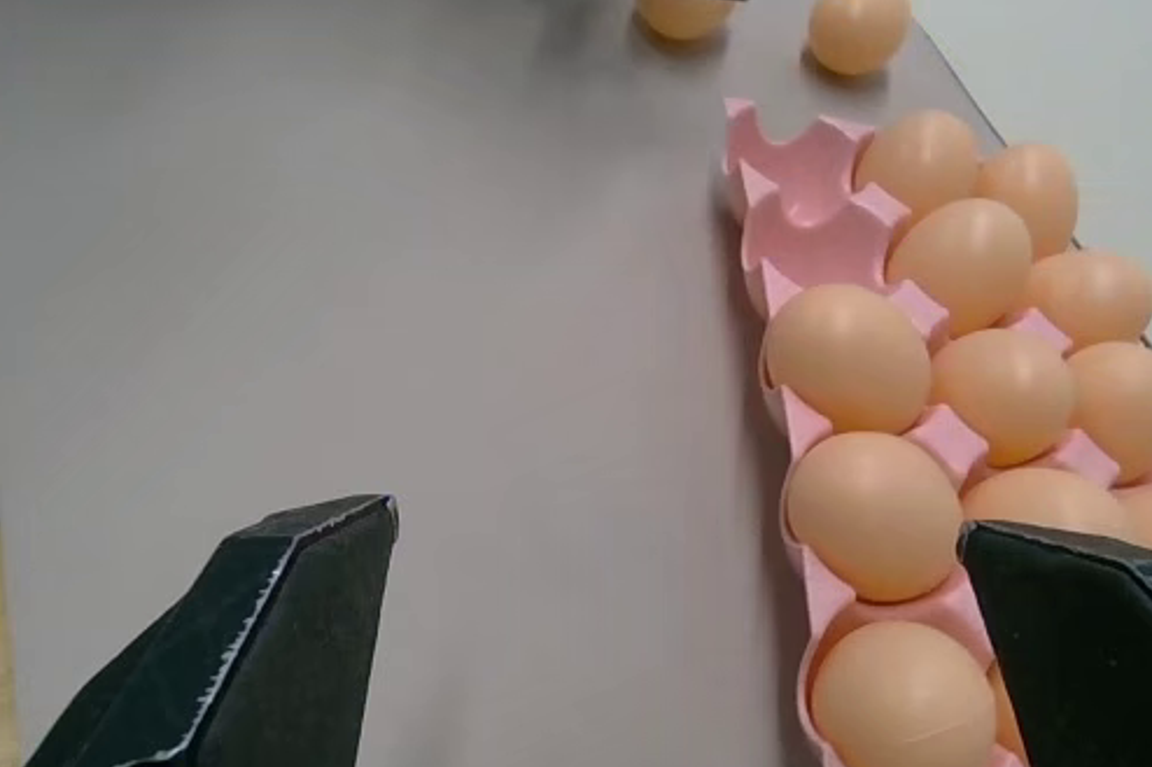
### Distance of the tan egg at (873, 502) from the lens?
0.213 meters

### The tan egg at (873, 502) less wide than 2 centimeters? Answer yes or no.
no

